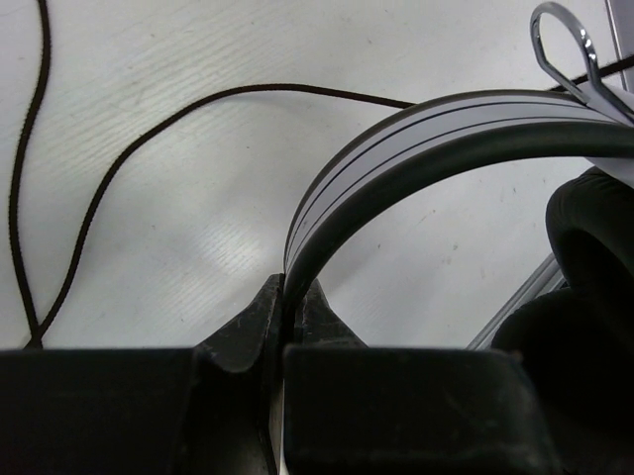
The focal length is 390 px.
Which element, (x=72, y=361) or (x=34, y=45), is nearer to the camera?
(x=72, y=361)

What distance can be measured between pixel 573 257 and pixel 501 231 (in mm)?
286

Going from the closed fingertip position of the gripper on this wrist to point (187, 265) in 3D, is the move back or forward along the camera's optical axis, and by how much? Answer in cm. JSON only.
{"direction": "forward", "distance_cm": 11.9}

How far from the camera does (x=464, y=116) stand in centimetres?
9.9

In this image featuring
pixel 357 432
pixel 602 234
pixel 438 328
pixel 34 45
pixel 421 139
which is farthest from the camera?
pixel 438 328

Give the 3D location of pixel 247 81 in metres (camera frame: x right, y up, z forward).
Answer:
(-0.043, 0.111, 0.269)

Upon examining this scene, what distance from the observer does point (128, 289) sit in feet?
0.830

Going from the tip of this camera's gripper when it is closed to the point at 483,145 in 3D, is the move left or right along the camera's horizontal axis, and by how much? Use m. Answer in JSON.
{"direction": "right", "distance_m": 0.044}

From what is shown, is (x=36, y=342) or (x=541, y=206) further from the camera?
(x=541, y=206)

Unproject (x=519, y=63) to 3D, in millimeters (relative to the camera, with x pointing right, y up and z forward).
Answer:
(213, 180, 389)

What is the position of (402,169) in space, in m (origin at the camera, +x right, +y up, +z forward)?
(0.022, 0.017, 0.092)

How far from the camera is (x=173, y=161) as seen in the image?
10.03 inches

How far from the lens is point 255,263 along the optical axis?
0.291 meters

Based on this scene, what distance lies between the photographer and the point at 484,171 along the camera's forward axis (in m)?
0.389

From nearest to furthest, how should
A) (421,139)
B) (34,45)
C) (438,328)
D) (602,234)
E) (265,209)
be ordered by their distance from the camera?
(421,139) → (602,234) → (34,45) → (265,209) → (438,328)

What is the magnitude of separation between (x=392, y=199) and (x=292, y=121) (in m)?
0.213

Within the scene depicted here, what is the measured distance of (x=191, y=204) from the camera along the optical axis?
0.264 meters

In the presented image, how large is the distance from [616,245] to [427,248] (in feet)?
0.810

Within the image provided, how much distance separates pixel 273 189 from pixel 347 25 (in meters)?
0.140

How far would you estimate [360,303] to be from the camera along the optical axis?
340 millimetres

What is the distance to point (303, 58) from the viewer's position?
11.24 inches

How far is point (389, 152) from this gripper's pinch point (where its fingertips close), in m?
0.068

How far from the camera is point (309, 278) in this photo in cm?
10.7

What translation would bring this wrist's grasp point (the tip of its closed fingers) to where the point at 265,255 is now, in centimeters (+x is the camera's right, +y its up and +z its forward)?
(-2.8, 0.6, 14.4)

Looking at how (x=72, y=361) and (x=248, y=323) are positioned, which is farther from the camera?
(x=248, y=323)

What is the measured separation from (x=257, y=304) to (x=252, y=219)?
6.99 inches

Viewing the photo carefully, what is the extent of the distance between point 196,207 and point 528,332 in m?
0.210
